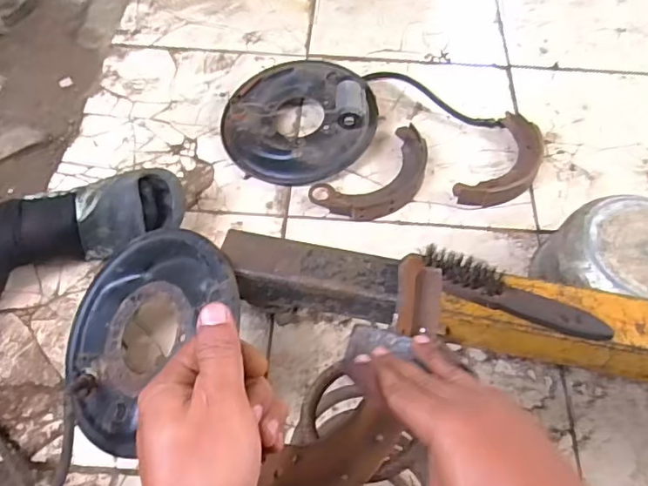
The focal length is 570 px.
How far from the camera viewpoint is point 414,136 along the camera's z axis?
38.38 inches

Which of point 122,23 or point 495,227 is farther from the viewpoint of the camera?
point 122,23

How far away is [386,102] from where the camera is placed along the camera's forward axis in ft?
3.486

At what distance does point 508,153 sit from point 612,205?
0.246 meters

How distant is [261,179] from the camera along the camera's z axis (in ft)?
3.135

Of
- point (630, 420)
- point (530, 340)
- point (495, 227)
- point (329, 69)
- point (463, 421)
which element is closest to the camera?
point (463, 421)

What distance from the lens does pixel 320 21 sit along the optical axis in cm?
117.6

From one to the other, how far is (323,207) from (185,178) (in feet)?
0.798

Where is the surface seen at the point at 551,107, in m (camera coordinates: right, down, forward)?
(0.422, -0.251, 1.057)

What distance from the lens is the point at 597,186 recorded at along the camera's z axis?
95.8cm

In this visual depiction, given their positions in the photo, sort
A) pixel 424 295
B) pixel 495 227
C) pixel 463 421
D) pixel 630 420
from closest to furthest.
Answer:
pixel 463 421 < pixel 424 295 < pixel 630 420 < pixel 495 227

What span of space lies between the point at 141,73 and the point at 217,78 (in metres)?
0.148

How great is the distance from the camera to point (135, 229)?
817mm

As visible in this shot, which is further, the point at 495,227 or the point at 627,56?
the point at 627,56

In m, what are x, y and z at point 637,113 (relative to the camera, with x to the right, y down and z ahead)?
(0.581, -0.239, 1.055)

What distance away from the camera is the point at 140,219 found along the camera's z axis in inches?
32.05

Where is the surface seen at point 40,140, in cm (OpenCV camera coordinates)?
(-49.2, -17.8, 98.9)

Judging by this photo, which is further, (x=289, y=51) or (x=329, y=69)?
(x=289, y=51)

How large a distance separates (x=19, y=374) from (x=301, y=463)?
0.574 metres

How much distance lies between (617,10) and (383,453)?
1.175 meters

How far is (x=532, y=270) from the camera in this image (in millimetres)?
865

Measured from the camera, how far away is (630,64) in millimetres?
1123

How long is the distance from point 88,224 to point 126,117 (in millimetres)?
319
